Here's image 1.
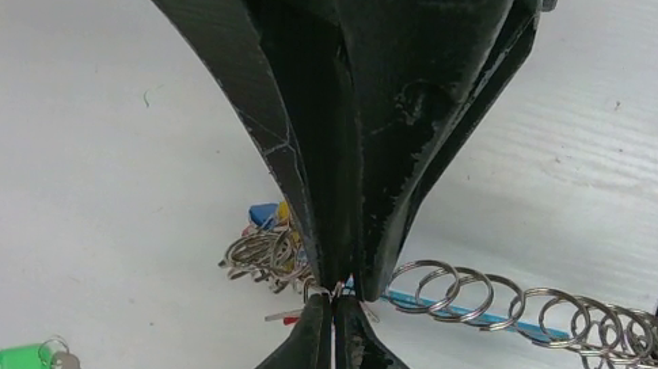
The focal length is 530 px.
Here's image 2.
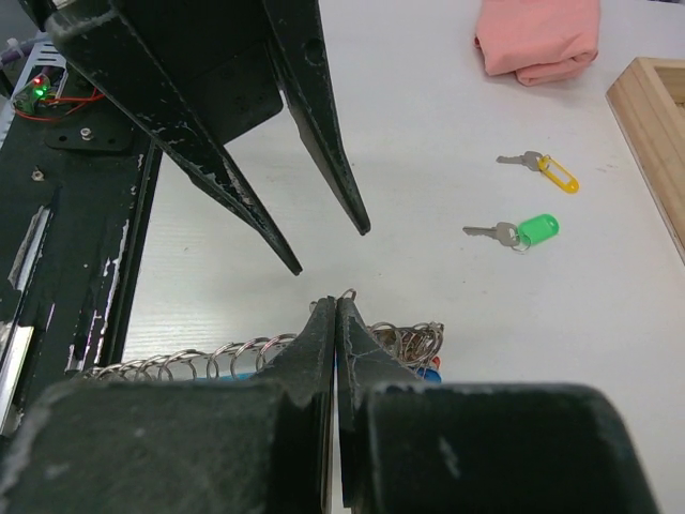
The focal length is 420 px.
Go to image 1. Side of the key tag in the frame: left.
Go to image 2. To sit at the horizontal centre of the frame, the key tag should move left.
